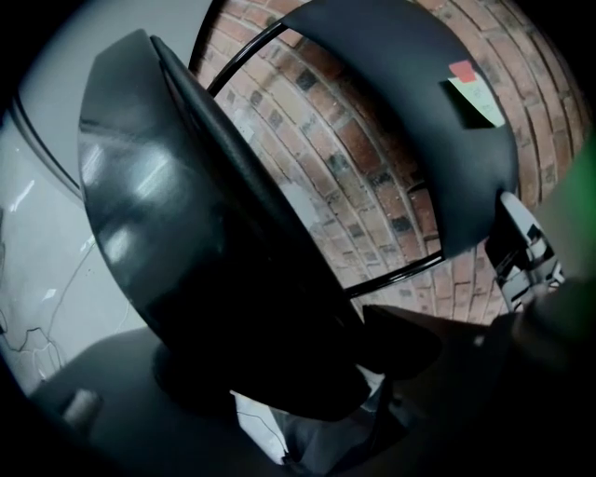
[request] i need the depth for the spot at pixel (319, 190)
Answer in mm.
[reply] 343 millimeters.
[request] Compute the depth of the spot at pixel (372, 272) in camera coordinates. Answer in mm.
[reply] 408 millimeters.
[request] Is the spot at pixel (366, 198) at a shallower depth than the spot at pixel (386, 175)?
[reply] No.
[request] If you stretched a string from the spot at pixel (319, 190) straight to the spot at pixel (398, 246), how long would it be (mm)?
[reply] 242 millimeters.
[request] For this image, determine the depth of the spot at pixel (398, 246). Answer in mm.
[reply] 310 millimeters.
